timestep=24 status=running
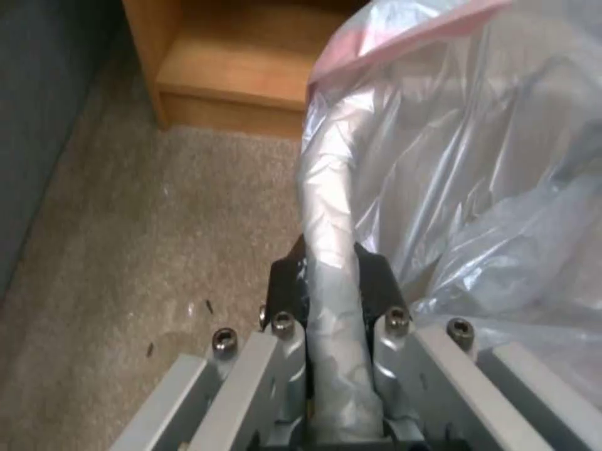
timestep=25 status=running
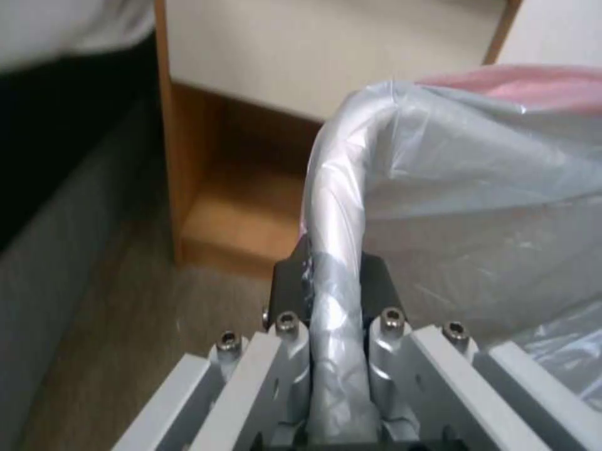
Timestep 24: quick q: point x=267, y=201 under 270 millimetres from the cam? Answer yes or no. No.
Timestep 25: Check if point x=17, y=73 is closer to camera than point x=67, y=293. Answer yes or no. Yes.
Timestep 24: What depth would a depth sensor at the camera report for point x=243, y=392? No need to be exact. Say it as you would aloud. Seventy-three millimetres.
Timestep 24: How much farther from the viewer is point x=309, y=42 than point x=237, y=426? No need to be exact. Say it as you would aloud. Four hundred twenty-nine millimetres.
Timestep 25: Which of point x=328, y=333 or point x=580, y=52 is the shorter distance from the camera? Point x=328, y=333.
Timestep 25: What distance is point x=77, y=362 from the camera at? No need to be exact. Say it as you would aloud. Four hundred forty-four millimetres.
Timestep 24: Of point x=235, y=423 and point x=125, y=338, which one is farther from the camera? Point x=125, y=338.
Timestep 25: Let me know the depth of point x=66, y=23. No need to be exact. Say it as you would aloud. Two hundred eighty-three millimetres.
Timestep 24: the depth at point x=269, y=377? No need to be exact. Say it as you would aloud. Eighty-two millimetres.
